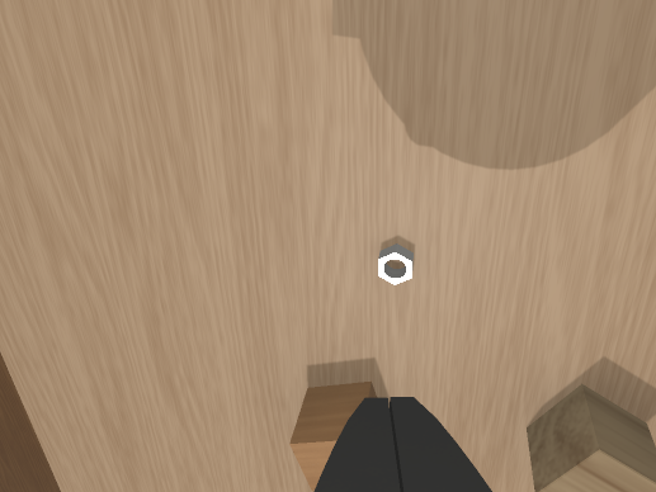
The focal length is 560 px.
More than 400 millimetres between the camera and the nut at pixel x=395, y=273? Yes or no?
no
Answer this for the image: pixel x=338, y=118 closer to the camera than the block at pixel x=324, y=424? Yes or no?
yes
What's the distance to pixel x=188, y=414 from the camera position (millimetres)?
286 millimetres
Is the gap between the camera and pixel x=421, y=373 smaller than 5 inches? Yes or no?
no
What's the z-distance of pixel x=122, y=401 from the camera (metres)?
0.291 metres
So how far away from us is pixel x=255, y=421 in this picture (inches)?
11.0 inches
